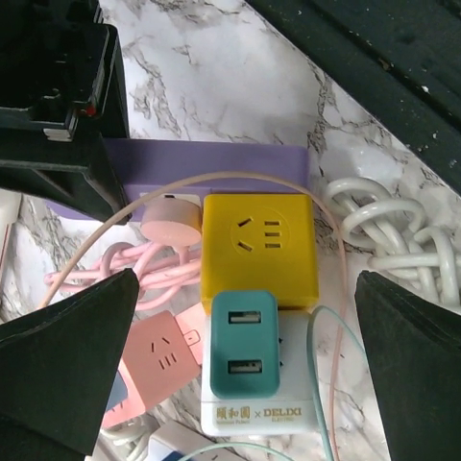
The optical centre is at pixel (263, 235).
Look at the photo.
What is the 3D position of the white power strip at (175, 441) relative to the camera, given as x, y, z in millimeters with axes x right, y down, z forward?
=> (-80, 186, 336)
Along the camera's axes (x right, y down, z forward), how many millimeters is the yellow cube socket from the gripper's fingertips in x, in y, and in z? Make each value positive if it lies on that axis's positive side of the fingertips.
=> (3, -18, 47)
